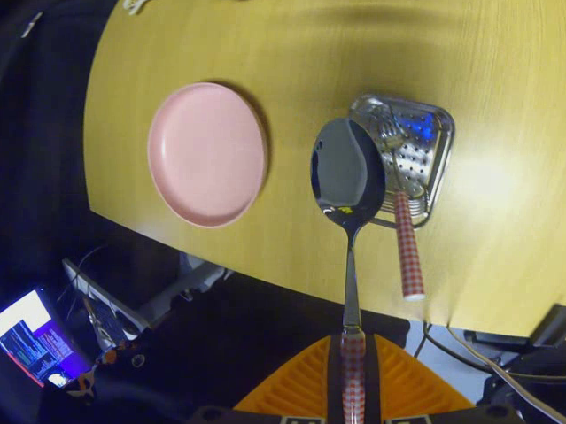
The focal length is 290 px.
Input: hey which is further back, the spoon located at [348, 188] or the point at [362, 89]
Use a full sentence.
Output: In this photo, of the spoon located at [348, 188] and the point at [362, 89], the more distant one is the point at [362, 89].
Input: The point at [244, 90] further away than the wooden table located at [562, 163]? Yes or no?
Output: yes
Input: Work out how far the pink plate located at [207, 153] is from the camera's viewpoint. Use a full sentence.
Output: The pink plate located at [207, 153] is at a depth of 38.2 cm.
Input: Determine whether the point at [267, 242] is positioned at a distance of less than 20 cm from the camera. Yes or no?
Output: no
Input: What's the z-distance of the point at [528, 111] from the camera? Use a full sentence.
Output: The point at [528, 111] lies at roughly 18.6 cm from the camera.
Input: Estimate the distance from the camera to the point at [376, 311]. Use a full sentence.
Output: Judging by eye, the point at [376, 311] is 33.8 cm from the camera.
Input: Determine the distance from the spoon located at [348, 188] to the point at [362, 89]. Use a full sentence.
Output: Between the spoon located at [348, 188] and the point at [362, 89], the distance is 18.6 cm.
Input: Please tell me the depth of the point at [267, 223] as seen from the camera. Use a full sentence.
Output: Measured from the camera, the point at [267, 223] is 36.8 cm away.
